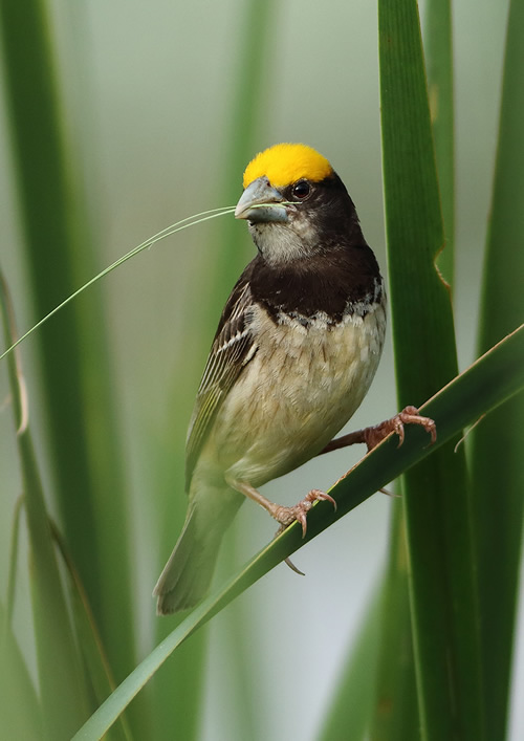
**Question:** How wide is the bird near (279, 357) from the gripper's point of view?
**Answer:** That'd be about 5.9 centimeters.

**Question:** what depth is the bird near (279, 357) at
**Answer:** The bird near (279, 357) sits about 33.0 centimeters away.

